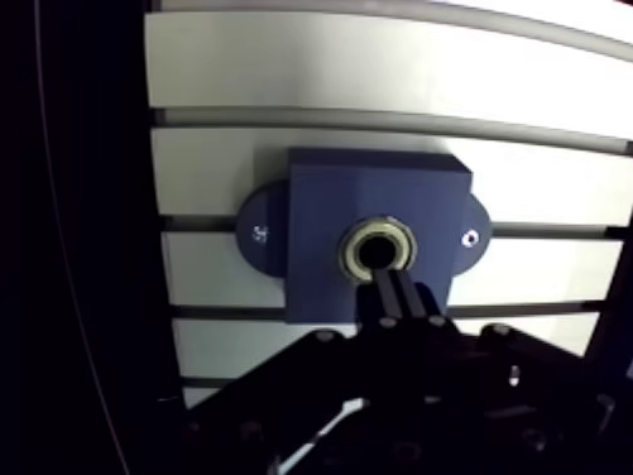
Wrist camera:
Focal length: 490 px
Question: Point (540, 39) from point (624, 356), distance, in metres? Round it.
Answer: 0.20

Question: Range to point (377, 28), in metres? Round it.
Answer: 0.19

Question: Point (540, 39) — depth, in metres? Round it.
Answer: 0.19

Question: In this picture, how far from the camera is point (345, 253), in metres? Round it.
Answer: 0.20

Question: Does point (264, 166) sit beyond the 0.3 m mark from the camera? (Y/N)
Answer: N.

